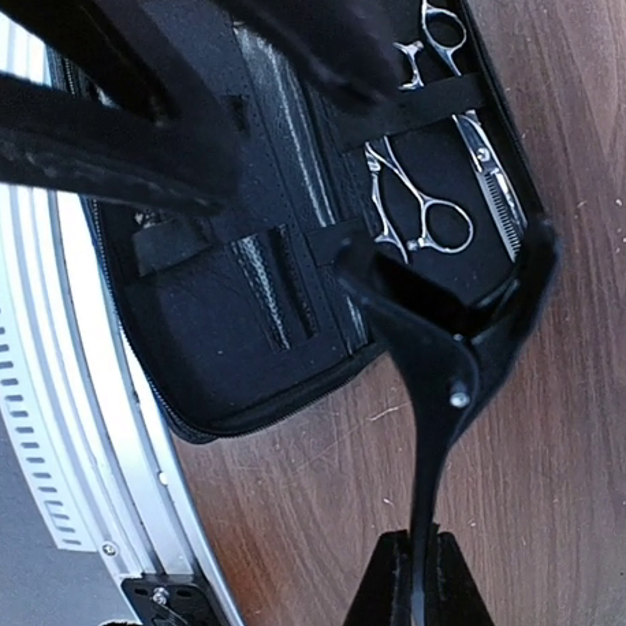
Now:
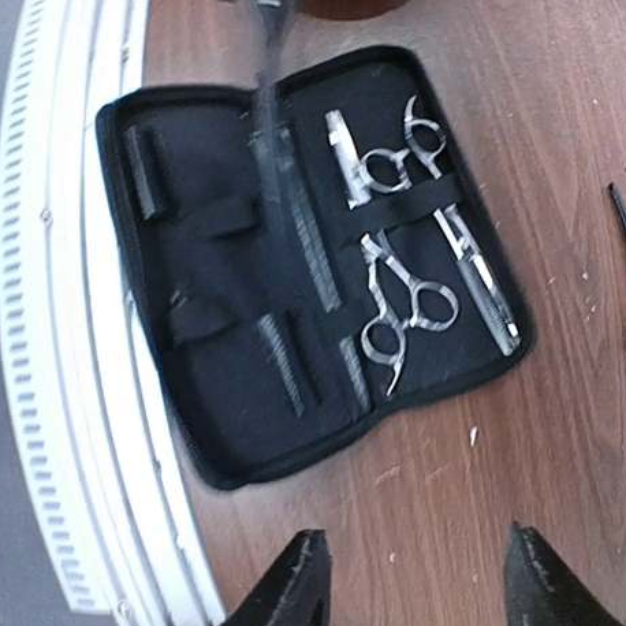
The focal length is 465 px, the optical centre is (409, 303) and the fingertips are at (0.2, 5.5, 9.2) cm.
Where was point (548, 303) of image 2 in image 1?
[575, 230]
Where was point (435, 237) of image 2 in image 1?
[452, 145]
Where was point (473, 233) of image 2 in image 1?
[494, 144]
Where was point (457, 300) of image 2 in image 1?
[473, 219]
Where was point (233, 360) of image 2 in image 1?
[208, 289]
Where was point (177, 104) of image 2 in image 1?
out of view
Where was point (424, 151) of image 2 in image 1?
[441, 45]
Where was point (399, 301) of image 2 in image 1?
[406, 218]
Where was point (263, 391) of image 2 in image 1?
[243, 325]
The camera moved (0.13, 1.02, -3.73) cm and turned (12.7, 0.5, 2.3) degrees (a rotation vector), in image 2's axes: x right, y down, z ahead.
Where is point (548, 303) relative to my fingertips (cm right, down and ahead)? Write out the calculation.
Match in image 1: (575, 230)
Lens distortion: too large to triangulate
Depth ≈ 28.1 cm
Right of the camera ≈ 8.6 cm
Down from the camera ≈ 0.0 cm
From the fingertips = (right, down, depth) − fingertips = (8.6, 0.0, 28.1) − (0.2, 5.5, 9.2) = (8.4, -5.5, 18.9) cm
Between the fingers? no
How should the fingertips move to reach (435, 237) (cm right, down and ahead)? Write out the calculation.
Match in image 1: (452, 145)
Lens distortion: too large to triangulate
Depth ≈ 26.5 cm
Right of the camera = (x − centre x) × depth / focal length = (435 − 409) × 26.5 / 465 = 1.5 cm
Down from the camera = (y − centre y) × depth / focal length = (237 − 303) × 26.5 / 465 = -3.8 cm
From the fingertips = (right, down, depth) − fingertips = (1.5, -3.8, 26.5) − (0.2, 5.5, 9.2) = (1.3, -9.3, 17.3) cm
Between the fingers? no
